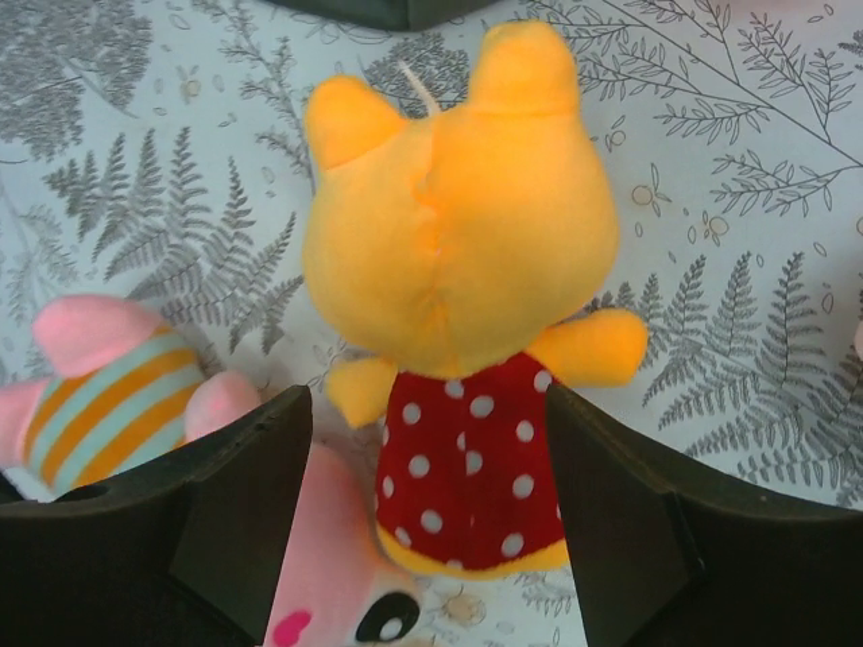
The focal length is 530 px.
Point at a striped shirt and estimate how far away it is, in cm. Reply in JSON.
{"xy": [103, 423], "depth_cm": 21.2}
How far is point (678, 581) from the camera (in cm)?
6.9
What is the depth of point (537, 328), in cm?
18.3
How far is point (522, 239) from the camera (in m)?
0.16
